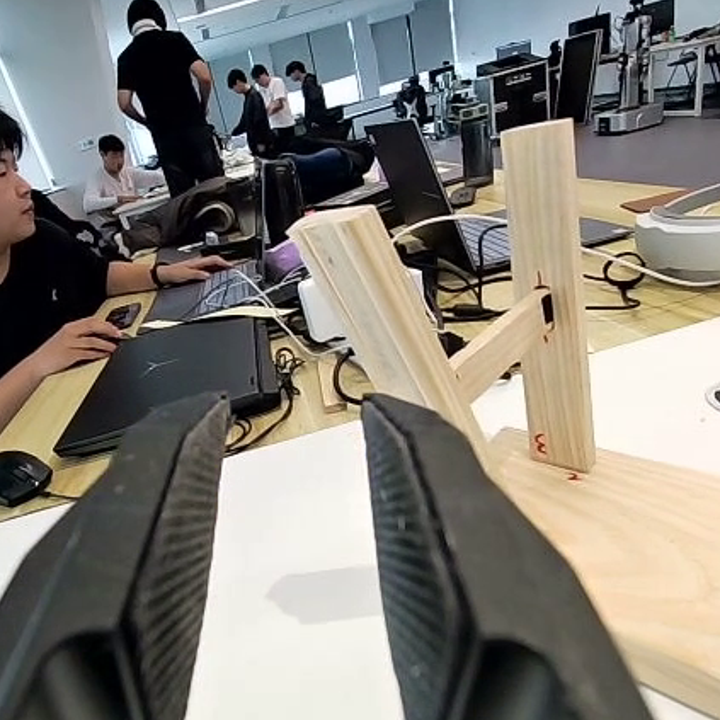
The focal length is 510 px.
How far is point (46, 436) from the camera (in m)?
0.672
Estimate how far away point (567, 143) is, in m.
0.240
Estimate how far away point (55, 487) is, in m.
0.543
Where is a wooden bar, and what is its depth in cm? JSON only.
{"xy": [540, 150], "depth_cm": 24.7}
